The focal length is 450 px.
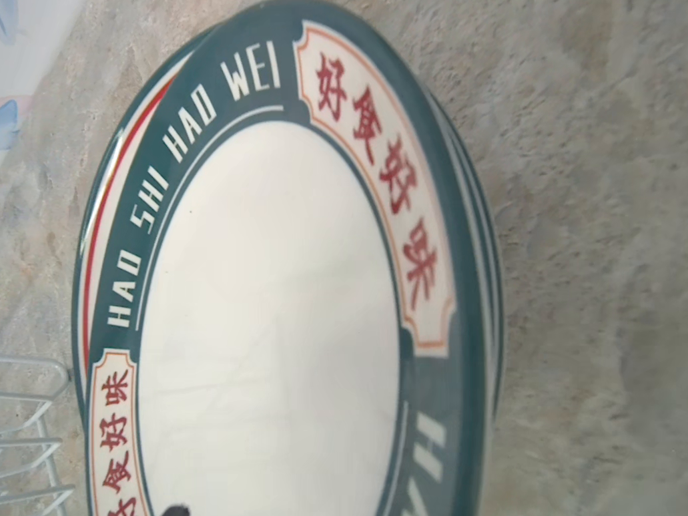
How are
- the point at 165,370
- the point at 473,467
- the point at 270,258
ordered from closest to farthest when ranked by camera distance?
the point at 473,467
the point at 270,258
the point at 165,370

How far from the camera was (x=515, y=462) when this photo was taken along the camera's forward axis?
13.0 cm

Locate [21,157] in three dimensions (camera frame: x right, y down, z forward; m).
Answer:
(-0.247, -0.072, 0.322)

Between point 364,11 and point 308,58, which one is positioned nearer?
point 308,58

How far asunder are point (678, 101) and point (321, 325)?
105 millimetres

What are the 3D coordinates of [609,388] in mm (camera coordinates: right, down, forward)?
(67, 32, 121)

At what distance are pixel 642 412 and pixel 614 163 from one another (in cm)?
5.9

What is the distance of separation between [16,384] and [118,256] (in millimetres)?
205

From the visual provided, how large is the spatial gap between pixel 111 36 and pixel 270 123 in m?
0.184

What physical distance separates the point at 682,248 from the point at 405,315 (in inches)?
2.82

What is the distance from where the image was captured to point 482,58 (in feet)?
0.472

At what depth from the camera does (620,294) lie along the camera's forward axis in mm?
121

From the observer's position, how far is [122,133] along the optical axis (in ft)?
0.599

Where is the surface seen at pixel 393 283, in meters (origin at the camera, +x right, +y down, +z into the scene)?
(0.011, 0.006, 0.107)

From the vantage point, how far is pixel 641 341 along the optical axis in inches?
4.65

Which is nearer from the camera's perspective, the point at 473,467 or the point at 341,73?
the point at 473,467

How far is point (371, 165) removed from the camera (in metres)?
0.115

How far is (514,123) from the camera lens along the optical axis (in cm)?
13.8

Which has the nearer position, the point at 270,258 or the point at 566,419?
the point at 566,419

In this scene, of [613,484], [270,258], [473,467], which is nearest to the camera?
[473,467]

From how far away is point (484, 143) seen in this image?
14.2cm

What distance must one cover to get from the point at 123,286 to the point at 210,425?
7.2cm

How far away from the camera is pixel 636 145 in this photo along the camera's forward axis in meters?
0.122
